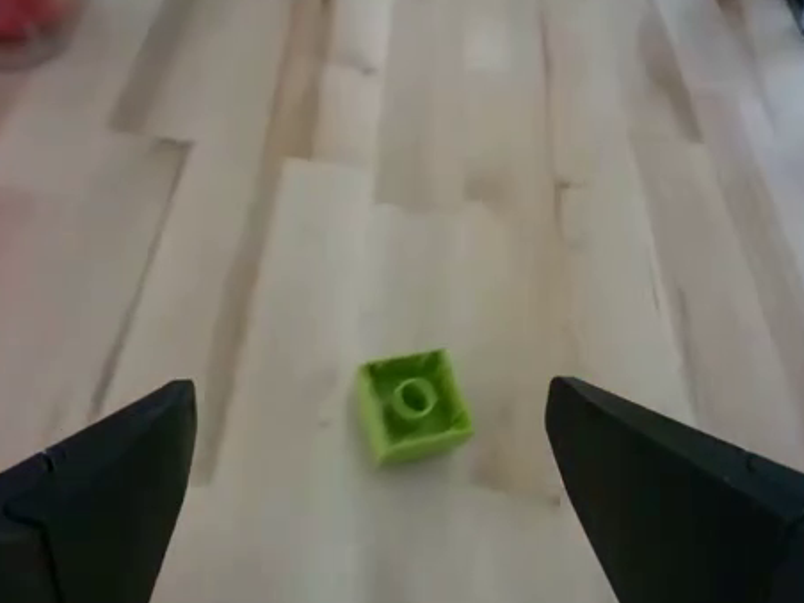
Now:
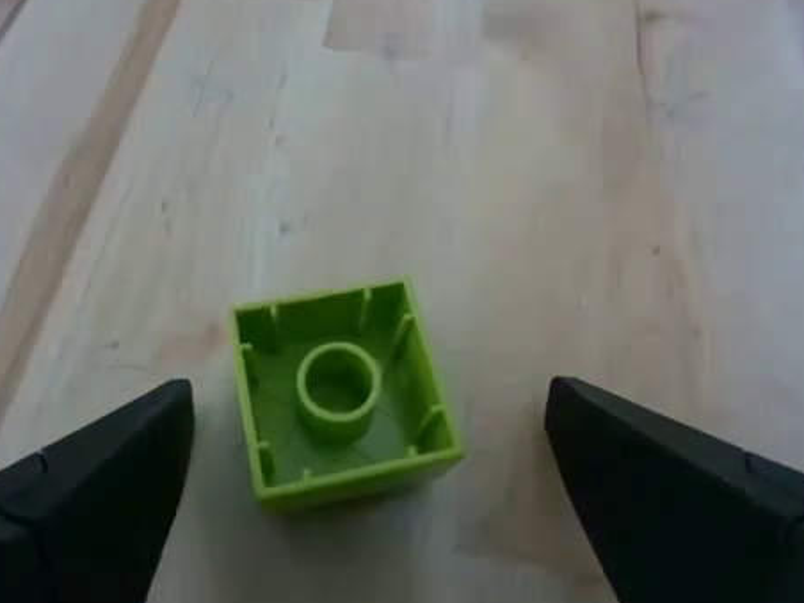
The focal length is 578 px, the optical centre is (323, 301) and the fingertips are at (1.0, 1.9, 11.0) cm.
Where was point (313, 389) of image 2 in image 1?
[398, 403]
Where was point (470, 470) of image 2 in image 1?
[476, 441]
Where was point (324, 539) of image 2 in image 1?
[403, 479]
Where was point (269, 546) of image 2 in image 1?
[372, 486]
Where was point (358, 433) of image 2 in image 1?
[420, 424]
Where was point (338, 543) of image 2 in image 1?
[407, 481]
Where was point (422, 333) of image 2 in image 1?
[451, 374]
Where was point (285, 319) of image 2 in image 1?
[385, 368]
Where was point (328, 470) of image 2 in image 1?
[413, 438]
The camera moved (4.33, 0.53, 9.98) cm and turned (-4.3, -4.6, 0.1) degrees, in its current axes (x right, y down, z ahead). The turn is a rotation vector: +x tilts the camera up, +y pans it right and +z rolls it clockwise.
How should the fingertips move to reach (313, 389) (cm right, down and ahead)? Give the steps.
Match in image 1: (398, 403)
Lens distortion: small
Without the rotation = (398, 403) rotated by (4.3, 4.6, -0.1) degrees = (445, 360)
Shift in x = 445 − 313 = 132 px
Pixels from centre = 445 − 323 = 122 px
Depth = (focal length × move right − pixels from centre × move ahead) / shift = (578 × 4.33 − 122 × 9.98) / 132 = (2502.74 − 1217.56) / 132 = 1285.18 / 132 = 9.7 cm
Right of the camera = (x − centre x) × depth / focal length = (313 − 323) × 9.7 / 578 = -0.2 cm
Down from the camera = (y − centre y) × depth / focal length = (389 − 301) × 9.7 / 578 = 1.5 cm
From the fingertips = (right, down, depth) − fingertips = (-0.2, 1.5, 9.7) − (1.0, 1.9, 11.0) = (-1.2, -0.4, -1.3) cm
Between the fingers? yes
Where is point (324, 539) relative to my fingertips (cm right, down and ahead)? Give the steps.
Match in image 1: (403, 479)
Lens distortion: small
Without the rotation = (403, 479) rotated by (4.3, 4.6, -0.1) degrees = (449, 434)
Shift in x = 449 − 324 = 125 px
Pixels from centre = 449 − 323 = 126 px
Depth = (focal length × move right − pixels from centre × move ahead) / shift = (578 × 4.33 − 126 × 9.98) / 125 = (2502.74 − 1257.48) / 125 = 1245.26 / 125 = 10.0 cm
Right of the camera = (x − centre x) × depth / focal length = (324 − 323) × 10.0 / 578 = 0.0 cm
Down from the camera = (y − centre y) × depth / focal length = (539 − 301) × 10.0 / 578 = 4.1 cm
From the fingertips = (right, down, depth) − fingertips = (0.0, 4.1, 10.0) − (1.0, 1.9, 11.0) = (-1.0, 2.2, -1.0) cm
Between the fingers? maybe
